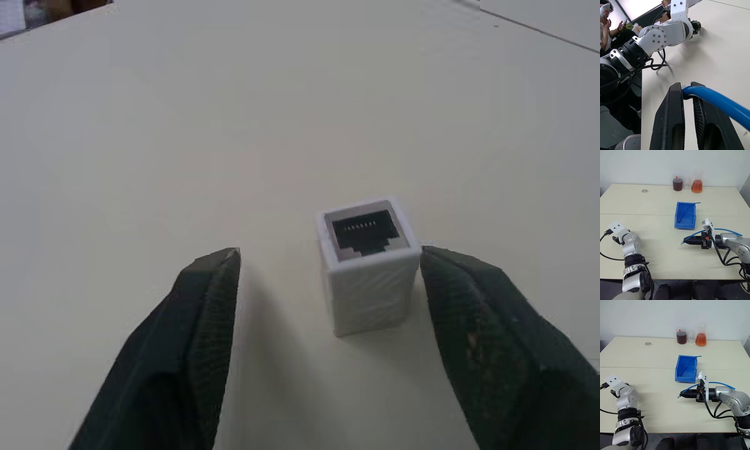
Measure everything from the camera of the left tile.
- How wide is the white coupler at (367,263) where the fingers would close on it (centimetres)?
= 2.2
